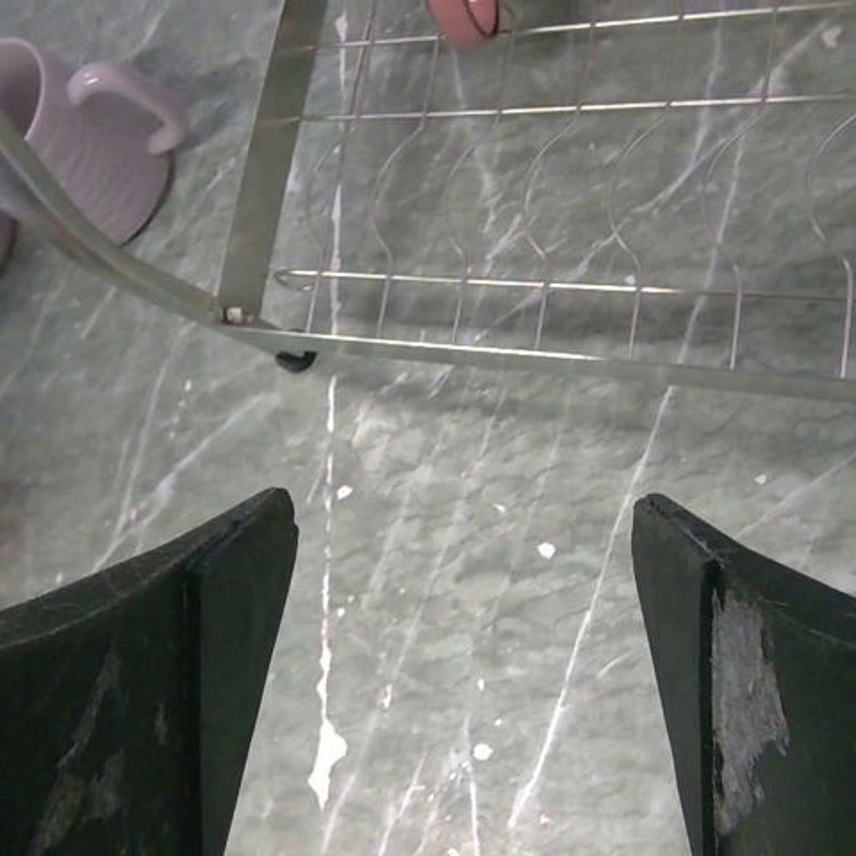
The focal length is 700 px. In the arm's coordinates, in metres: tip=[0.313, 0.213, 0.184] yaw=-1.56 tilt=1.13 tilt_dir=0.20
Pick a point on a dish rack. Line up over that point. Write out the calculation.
Dish rack: at (739, 197)
Going straight down, the gripper lands at: (630, 539)
Error right in the picture ≈ 0.056 m
Error up in the picture ≈ 0.152 m
Picture right, in the arm's axes = (cos(yaw), sin(yaw)) = (cos(-1.56), sin(-1.56)) = (0.011, -1.000)
Picture up, in the arm's axes = (-sin(yaw), cos(yaw)) = (1.000, 0.011)
Move = error right × picture right + error up × picture up = 0.056 × (0.011, -1.000) + 0.152 × (1.000, 0.011) = (0.153, -0.054) m
Target = tip + move = (0.313, 0.213) + (0.153, -0.054) = (0.466, 0.159) m
Distance to move = √(0.153² + (-0.054)²) = 0.162 m
Lined up before the move (within 0.02 m)? 0.162 ≥ 0.02, so no
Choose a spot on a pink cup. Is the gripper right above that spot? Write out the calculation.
Pink cup: at (81, 120)
Going straight down, the gripper lands at: (630, 539)
Error right in the picture ≈ -0.287 m
Error up in the picture ≈ 0.232 m
Picture right, in the arm's axes = (cos(yaw), sin(yaw)) = (cos(-1.56), sin(-1.56)) = (0.011, -1.000)
Picture up, in the arm's axes = (-sin(yaw), cos(yaw)) = (1.000, 0.011)
Move = error right × picture right + error up × picture up = -0.287 × (0.011, -1.000) + 0.232 × (1.000, 0.011) = (0.229, 0.290) m
Target = tip + move = (0.313, 0.213) + (0.229, 0.290) = (0.542, 0.503) m
Distance to move = √(0.229² + 0.290²) = 0.370 m
Lined up (within 0.02 m)? 0.370 ≥ 0.02, so no
